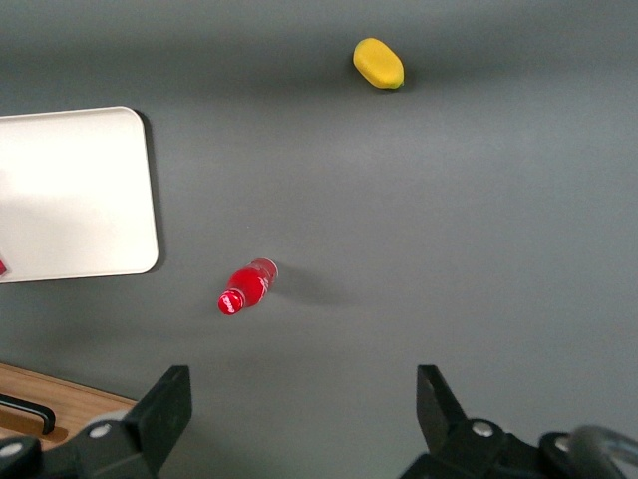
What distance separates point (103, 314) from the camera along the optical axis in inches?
25.31

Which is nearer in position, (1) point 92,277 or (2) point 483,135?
(2) point 483,135

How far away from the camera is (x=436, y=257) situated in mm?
611

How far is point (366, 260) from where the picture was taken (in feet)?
2.021

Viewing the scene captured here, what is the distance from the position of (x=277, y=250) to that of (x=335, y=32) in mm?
334

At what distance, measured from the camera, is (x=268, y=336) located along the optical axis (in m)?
0.637

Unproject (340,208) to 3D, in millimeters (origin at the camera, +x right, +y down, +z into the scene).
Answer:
(23, -44, 608)

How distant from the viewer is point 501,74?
575 millimetres

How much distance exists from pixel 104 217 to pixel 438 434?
638 mm

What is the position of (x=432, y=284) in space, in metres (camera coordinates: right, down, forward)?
(0.167, 0.075, 0.617)

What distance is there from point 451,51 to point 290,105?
0.801 feet

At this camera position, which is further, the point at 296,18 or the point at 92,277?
the point at 92,277

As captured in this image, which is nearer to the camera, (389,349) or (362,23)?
(362,23)

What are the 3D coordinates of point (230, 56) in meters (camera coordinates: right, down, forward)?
(-0.139, -0.266, 0.587)

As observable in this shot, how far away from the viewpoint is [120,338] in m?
0.646

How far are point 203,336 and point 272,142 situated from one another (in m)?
0.330

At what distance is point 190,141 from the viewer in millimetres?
605

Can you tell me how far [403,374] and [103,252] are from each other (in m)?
0.517

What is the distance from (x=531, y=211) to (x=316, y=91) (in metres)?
0.368

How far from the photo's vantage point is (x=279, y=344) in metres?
0.638

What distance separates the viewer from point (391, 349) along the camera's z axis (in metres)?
0.633
